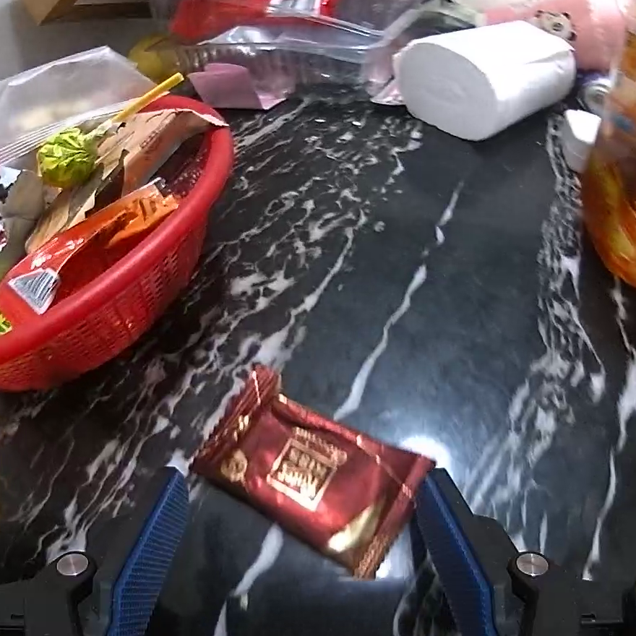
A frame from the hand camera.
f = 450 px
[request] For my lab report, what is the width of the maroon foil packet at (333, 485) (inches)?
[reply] 1.4 inches
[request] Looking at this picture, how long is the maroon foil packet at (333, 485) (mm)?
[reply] 66 millimetres
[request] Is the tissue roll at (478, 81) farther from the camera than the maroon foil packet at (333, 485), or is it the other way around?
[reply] The tissue roll
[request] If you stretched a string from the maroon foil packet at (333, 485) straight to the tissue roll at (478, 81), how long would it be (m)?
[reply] 0.229 metres
